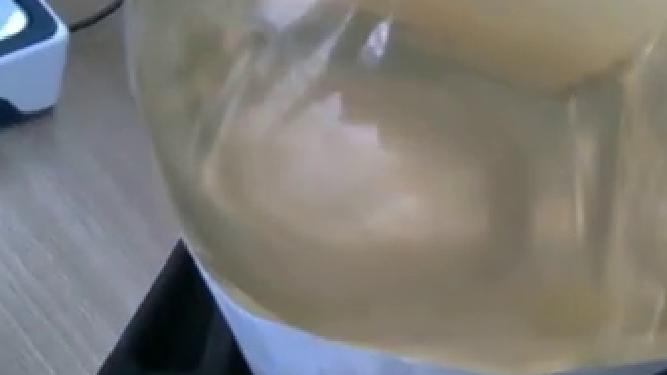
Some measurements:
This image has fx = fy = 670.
[request] the point at x=120, y=209 further from lens than the point at x=43, y=337
Reply YES or NO.
[reply] YES
[request] From this vantage point, how far off is the point at x=53, y=228?
[reply] 15.9 inches
[request] Kindly provide the distance between the point at x=43, y=337 and the point at x=35, y=157.
[reply] 4.6 inches
[request] Find the depth of the point at x=27, y=294.
[reply] 14.8 inches
[request] camera to the point at x=39, y=254 distance pls
[reply] 15.4 inches
[request] Is the point at x=35, y=157 less than 40 inches out from the lens? Reply YES or NO.
[reply] YES
